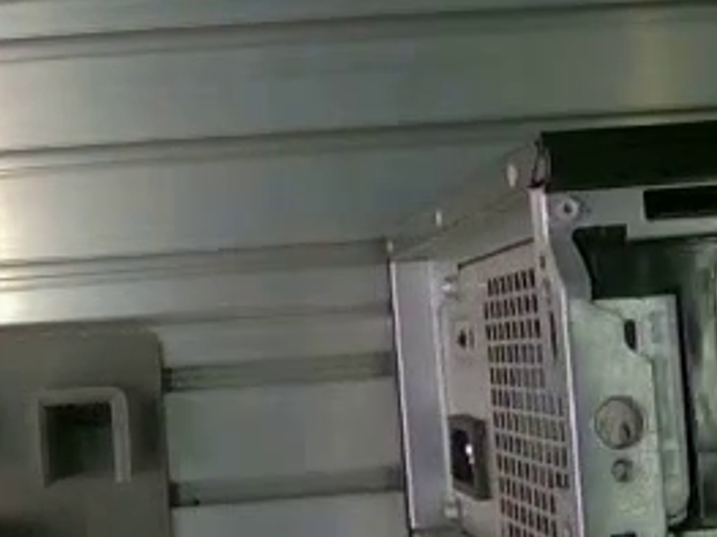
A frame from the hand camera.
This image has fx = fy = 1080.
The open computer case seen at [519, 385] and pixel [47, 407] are 140 mm apart.
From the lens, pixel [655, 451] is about 211 mm away.
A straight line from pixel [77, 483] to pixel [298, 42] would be 172 mm long.
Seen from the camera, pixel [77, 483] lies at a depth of 354 mm.
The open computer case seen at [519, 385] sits 291 mm from the camera.
